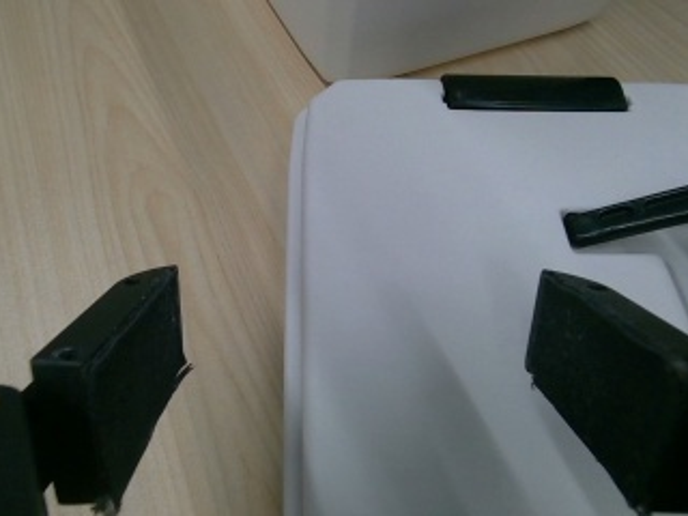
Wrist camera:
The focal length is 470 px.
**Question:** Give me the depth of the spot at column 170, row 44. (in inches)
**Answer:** It's roughly 8.6 in from the lens.

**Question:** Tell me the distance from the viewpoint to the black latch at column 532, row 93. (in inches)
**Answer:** 7.0 in from the camera.

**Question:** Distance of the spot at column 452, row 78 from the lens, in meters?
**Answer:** 0.179 m from the camera.

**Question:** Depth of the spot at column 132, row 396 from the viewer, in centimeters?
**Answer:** 7.4 cm.

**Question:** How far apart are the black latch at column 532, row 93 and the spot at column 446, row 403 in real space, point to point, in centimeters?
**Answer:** It's about 12.1 cm.

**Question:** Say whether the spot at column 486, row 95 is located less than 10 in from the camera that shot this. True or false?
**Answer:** true

